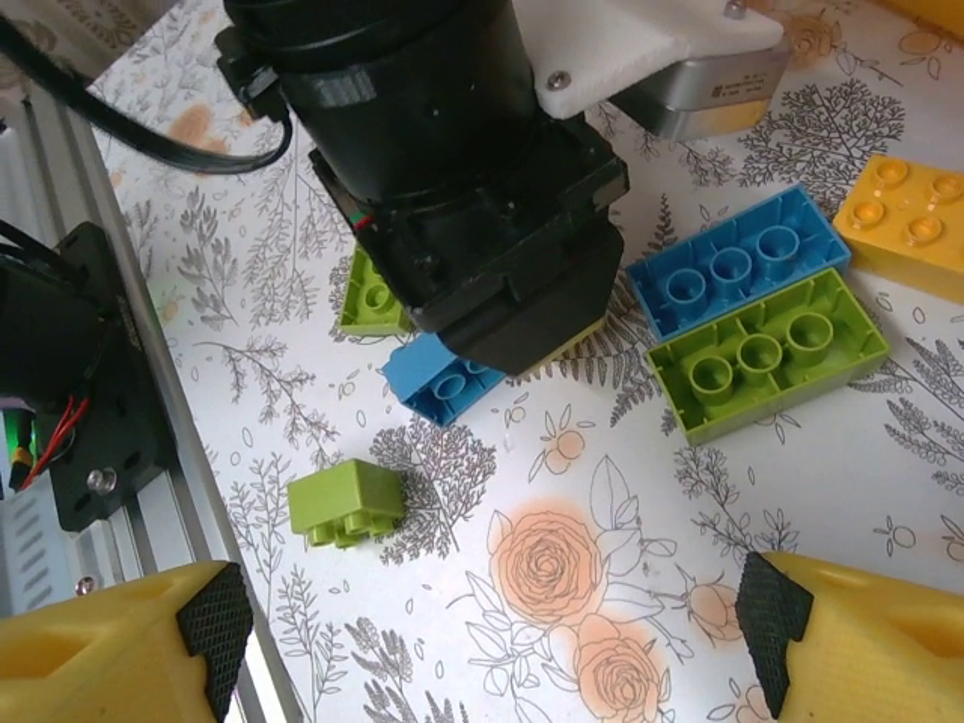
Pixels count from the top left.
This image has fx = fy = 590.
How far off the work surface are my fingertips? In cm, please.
~11.9 cm.
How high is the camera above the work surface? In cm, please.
~21.2 cm.
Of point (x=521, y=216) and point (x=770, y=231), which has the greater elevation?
Point (x=521, y=216).
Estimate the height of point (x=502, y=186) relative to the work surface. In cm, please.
~10.2 cm.
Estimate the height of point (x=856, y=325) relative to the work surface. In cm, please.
~2.0 cm.
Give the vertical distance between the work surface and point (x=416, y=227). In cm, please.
~10.5 cm.
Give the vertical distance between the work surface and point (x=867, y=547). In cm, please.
~0.0 cm.
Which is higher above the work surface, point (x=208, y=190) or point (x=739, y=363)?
Point (x=739, y=363).
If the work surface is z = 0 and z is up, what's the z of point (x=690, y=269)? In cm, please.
~2.2 cm.
